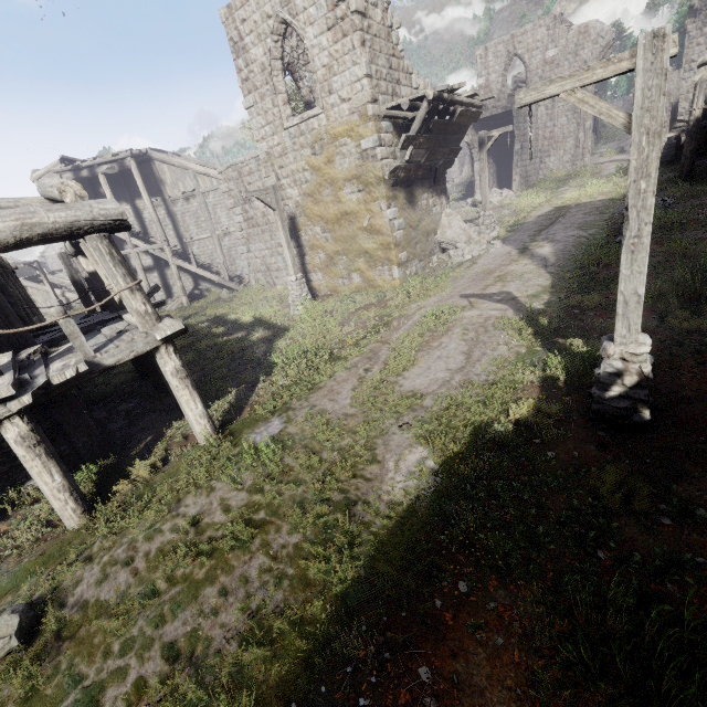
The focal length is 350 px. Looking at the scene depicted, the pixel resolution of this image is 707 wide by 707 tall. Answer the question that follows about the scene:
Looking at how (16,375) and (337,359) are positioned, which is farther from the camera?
(337,359)

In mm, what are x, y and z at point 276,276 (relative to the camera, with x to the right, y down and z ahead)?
(-4398, -4398, 20250)

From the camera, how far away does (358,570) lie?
4.16 metres

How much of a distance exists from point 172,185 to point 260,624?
2789 centimetres

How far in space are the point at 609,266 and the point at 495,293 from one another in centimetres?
364

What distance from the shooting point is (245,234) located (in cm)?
2023

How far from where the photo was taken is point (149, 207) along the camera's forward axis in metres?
23.0

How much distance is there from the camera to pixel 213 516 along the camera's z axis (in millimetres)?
5422

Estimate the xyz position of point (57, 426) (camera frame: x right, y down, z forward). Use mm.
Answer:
(-6397, 1590, 7652)

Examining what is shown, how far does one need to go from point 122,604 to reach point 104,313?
29.5ft

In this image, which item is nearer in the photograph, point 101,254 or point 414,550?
point 414,550

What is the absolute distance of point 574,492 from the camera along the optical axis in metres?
4.48

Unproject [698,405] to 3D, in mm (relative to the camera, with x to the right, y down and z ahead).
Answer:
(5203, 791, 5328)

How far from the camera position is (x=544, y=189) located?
82.9 ft

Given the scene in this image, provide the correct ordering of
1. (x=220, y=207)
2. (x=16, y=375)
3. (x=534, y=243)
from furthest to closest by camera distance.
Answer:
(x=220, y=207) → (x=534, y=243) → (x=16, y=375)

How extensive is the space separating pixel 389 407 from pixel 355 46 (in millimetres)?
11941

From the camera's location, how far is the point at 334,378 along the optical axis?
339 inches

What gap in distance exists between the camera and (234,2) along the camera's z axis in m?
13.2

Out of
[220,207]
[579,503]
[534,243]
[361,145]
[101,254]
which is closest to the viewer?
[579,503]

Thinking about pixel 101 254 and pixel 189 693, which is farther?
pixel 101 254

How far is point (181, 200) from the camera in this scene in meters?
24.9

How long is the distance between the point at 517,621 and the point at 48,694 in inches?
190

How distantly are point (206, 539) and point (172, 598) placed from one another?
0.81 meters
